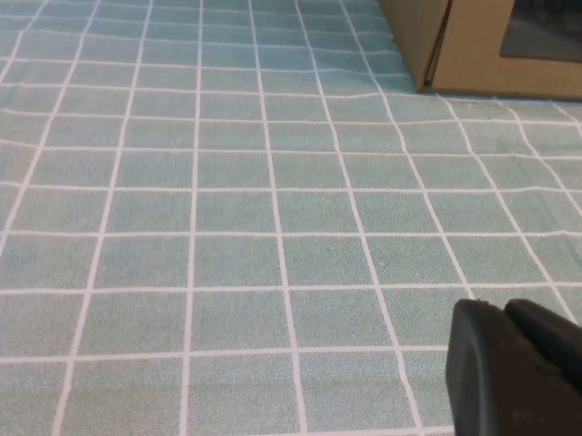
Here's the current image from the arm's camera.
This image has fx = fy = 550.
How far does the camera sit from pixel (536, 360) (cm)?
9.1
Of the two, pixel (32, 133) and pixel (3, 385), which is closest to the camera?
pixel (3, 385)
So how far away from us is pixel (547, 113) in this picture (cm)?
40.4
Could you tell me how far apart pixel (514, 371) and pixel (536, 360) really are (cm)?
0.6
